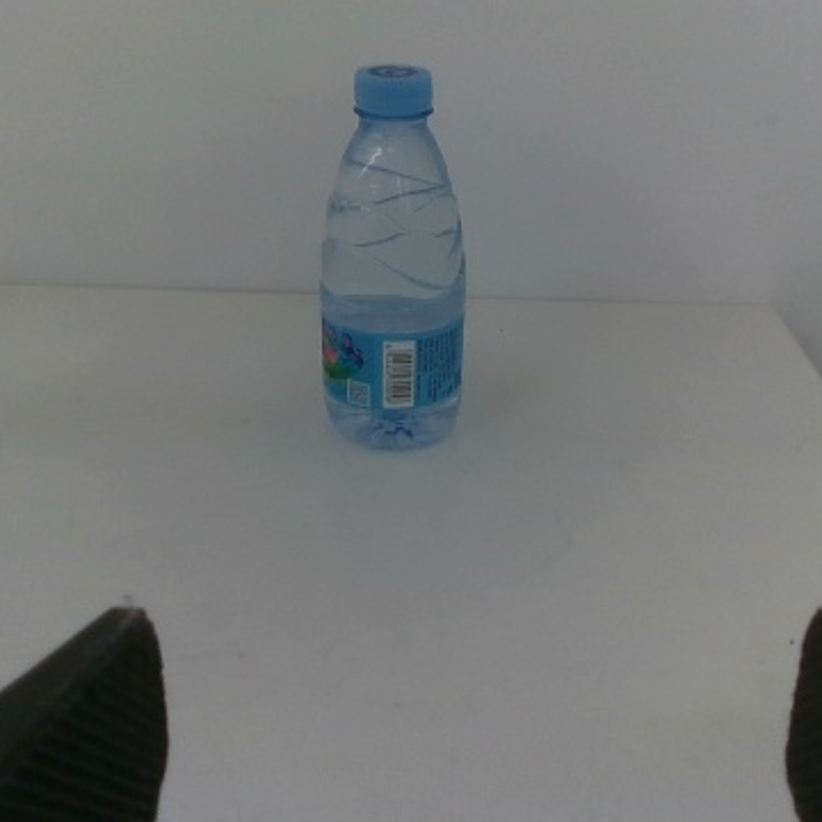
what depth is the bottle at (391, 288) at 17.4 inches.
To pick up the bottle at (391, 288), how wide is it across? 2.4 inches.
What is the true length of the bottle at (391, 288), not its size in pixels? 6.5 inches.
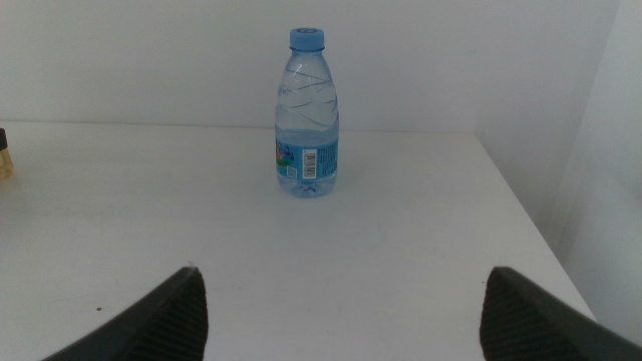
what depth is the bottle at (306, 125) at 17.4 inches.
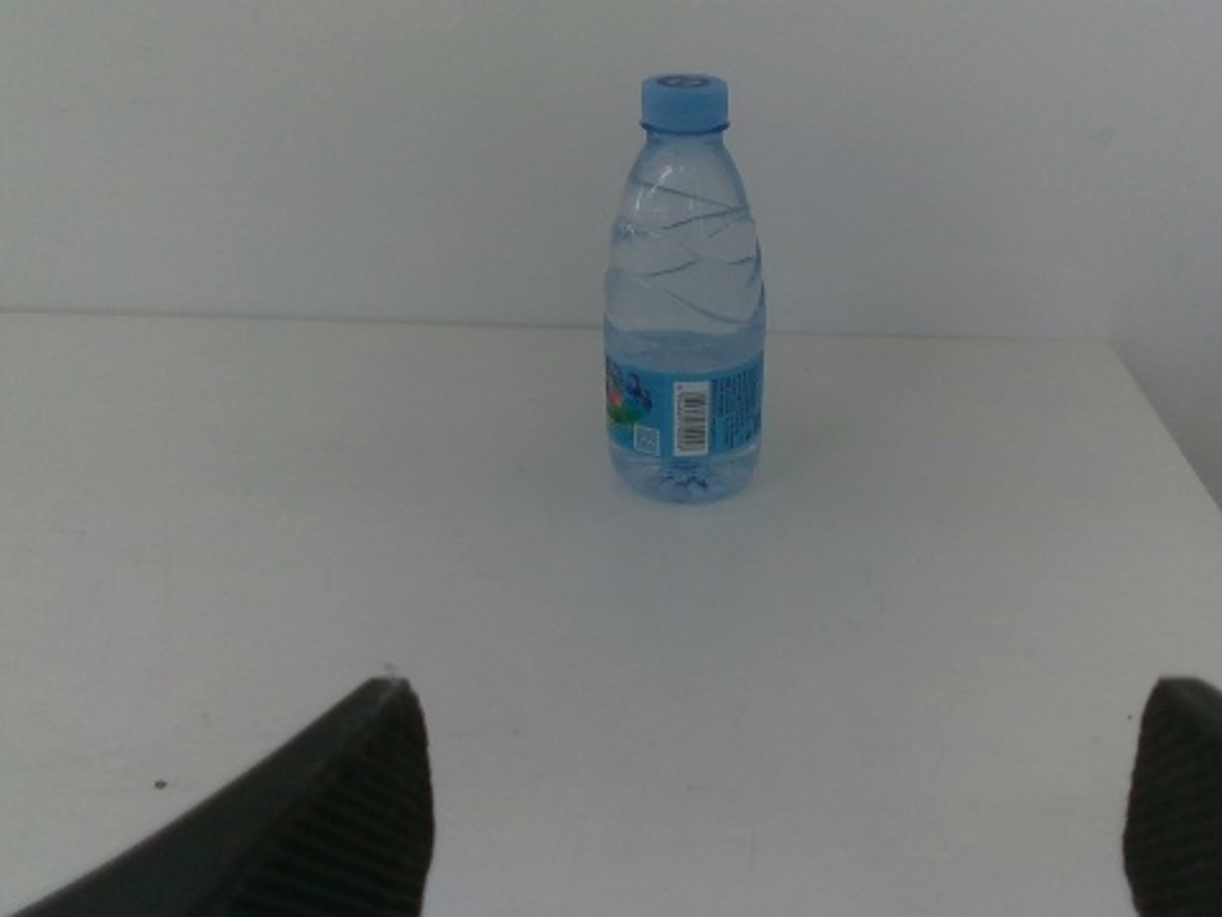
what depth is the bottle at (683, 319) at 17.4 inches.
